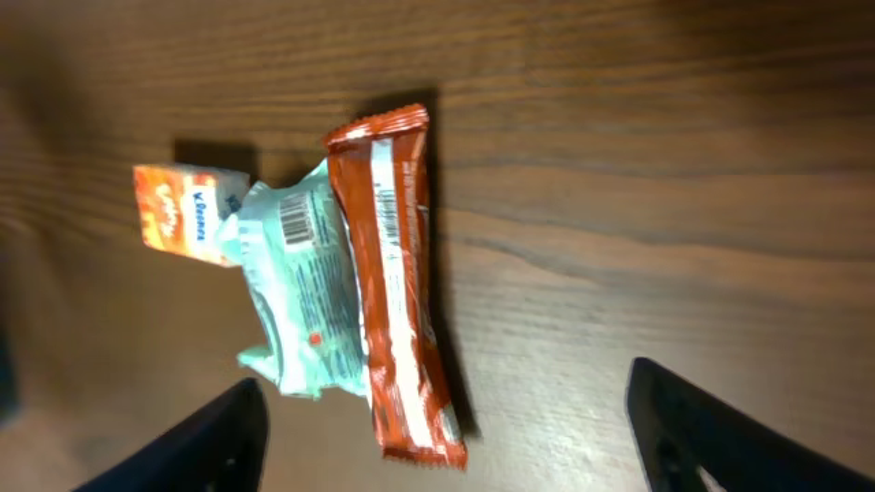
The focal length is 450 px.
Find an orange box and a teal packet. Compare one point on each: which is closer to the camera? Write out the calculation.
Orange box: at (189, 196), depth ~ 23.7 cm
Teal packet: at (283, 233), depth ~ 20.7 cm
Comparison: 20.7 < 23.7
Closer: teal packet
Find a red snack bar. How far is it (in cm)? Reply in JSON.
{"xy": [378, 145], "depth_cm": 19.5}
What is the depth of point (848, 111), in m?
0.142
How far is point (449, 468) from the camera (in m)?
0.240
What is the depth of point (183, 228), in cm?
24.5
